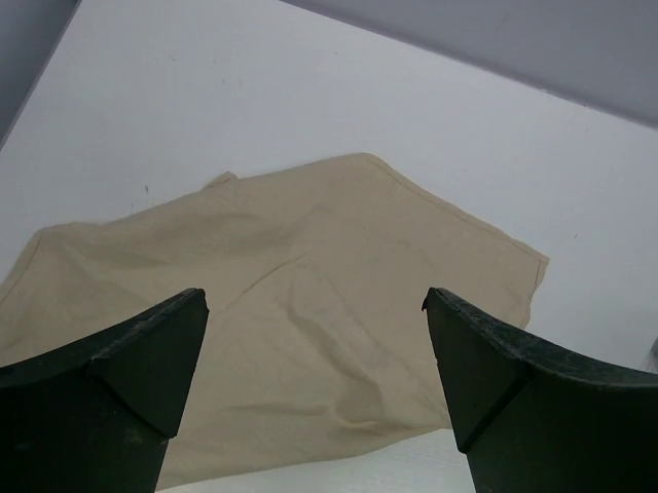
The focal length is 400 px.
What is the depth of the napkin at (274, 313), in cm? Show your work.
True size ≈ 29.8 cm
Edge pixels: (250, 176), (300, 463)
Size in pixels = √((300 - 250)² + (463 - 176)²) = 291 px
Distance from the camera = focal length · true size / size in pixels = 400 · 29.8 / 291 = 41.0 cm
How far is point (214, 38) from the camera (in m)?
0.484
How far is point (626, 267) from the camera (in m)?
0.498
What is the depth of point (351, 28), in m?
0.522
